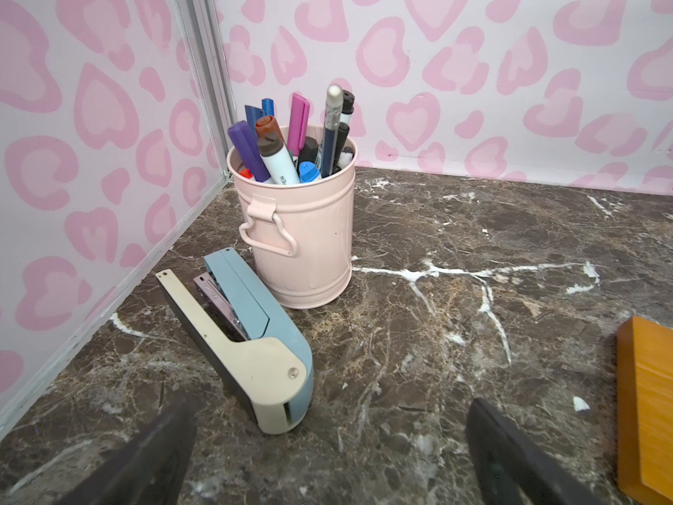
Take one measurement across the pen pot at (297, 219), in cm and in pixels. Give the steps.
Physical size ≈ 8.4 cm
Opposite edges: (239, 230), (352, 221)
Size in pixels = sqrt((352 - 239)^2 + (230 - 221)^2) = 113 px
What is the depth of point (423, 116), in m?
0.402
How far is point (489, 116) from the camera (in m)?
0.384
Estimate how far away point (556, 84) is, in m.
0.347
